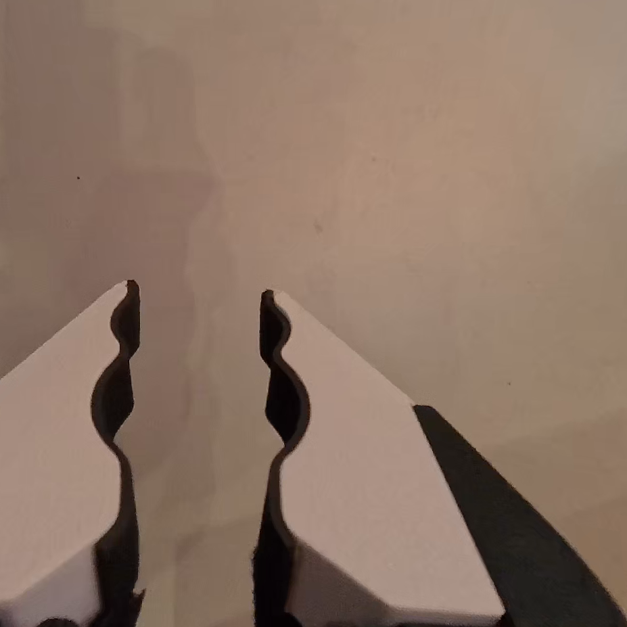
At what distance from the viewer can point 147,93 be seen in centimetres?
24.2

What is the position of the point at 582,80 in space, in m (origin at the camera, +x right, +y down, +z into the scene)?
(0.128, -0.116, 0.319)

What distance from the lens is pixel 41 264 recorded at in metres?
0.211

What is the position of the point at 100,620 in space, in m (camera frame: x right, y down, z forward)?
(-0.082, 0.117, 0.189)

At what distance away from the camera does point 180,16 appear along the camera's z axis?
10.06 inches

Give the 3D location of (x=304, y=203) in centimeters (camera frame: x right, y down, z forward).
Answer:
(-0.8, -4.9, 25.6)

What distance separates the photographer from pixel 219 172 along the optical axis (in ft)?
0.805

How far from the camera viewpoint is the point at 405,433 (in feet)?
0.302

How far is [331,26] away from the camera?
0.280 metres

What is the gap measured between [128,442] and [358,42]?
21.9 centimetres

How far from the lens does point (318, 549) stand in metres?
0.069

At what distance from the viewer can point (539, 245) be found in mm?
290

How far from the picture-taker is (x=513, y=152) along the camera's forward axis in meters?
0.297
